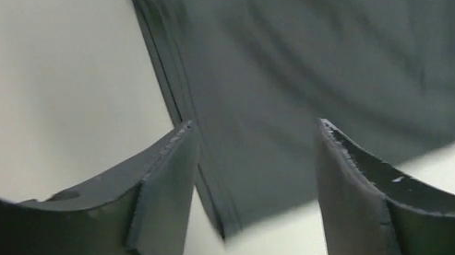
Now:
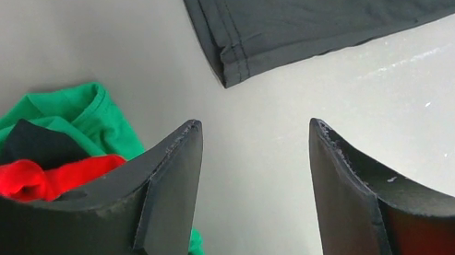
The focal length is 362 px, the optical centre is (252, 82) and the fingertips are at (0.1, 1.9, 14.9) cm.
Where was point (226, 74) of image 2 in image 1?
[225, 231]
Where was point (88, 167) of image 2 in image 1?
out of view
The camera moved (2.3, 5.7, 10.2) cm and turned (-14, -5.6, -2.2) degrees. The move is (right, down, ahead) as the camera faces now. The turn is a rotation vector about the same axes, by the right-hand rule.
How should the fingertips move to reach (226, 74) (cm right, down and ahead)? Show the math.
Match in image 1: (225, 231)
Lens distortion: small
Corrected for the turn = (225, 231) rotated by (14, 5.6, 2.2) degrees = (258, 135)
Disparity in y = 135 − 74 = 61 px
Pixels from centre = 135 − 82 = 53 px
Depth = (focal length × move down − pixels from centre × move ahead) / disparity = (362 × 5.7 − 53 × 10.2) / 61 = (2063.4 − 540.6) / 61 = 1522.8 / 61 = 25.0 cm
Right of the camera = (x − centre x) × depth / focal length = (226 − 252) × 25.0 / 362 = -1.8 cm
Down from the camera = (y − centre y) × depth / focal length = (74 − 82) × 25.0 / 362 = -0.6 cm
Offset = (right, down, depth) − fingertips = (-1.8, -0.6, 25.0) − (0.1, 1.9, 14.9) = (-1.9, -2.5, 10.1) cm
Between the fingers? no
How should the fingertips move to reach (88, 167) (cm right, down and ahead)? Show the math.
Match in image 1: out of view, so can't triangulate
Depth ≈ 19.7 cm
Right of the camera = (x − centre x) × depth / focal length = (88 − 252) × 19.7 / 362 = -8.9 cm
Down from the camera = (y − centre y) × depth / focal length = (167 − 82) × 19.7 / 362 = 4.6 cm
Offset = (right, down, depth) − fingertips = (-8.9, 4.6, 19.7) − (0.1, 1.9, 14.9) = (-9.0, 2.7, 4.8) cm
Between the fingers? no
